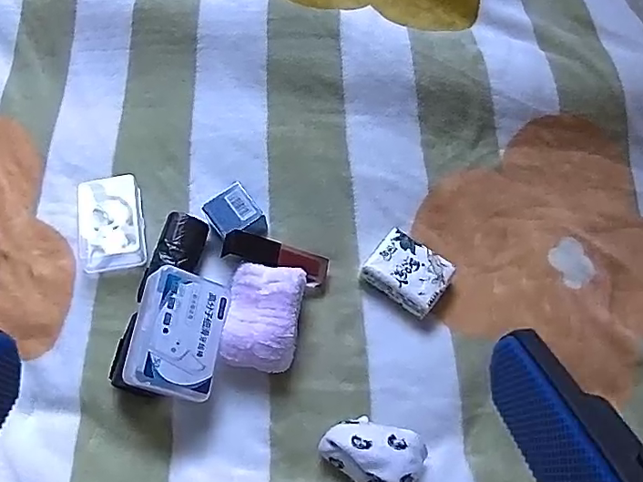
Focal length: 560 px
Which of these is closer to the viewer: the blanket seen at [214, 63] or the blue box?
Answer:
blue box
distance from camera to the patterned tissue pack, in mm? Roughly is fine. Number only.
Answer:
417
closer to camera: the panda-print sock or the pink cloth?
Answer:
panda-print sock
